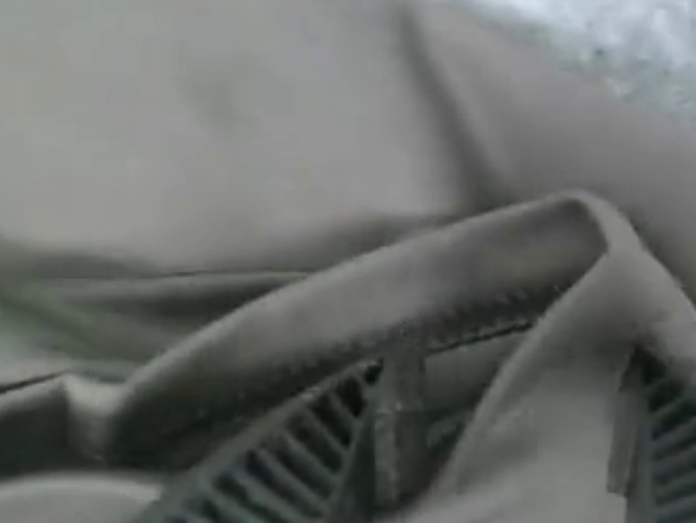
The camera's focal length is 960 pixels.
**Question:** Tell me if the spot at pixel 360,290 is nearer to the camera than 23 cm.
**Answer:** Yes

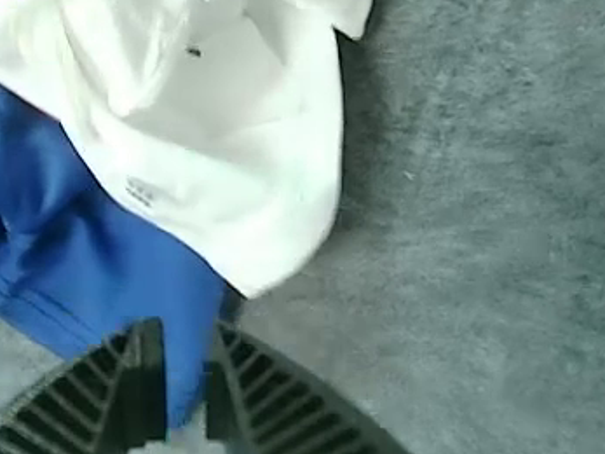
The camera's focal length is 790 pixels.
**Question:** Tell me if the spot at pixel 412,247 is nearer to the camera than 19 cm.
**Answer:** No

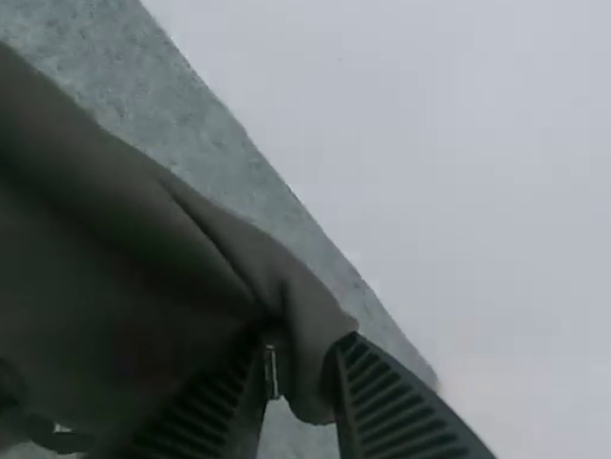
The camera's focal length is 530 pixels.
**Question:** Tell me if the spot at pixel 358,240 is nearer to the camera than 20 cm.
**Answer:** No

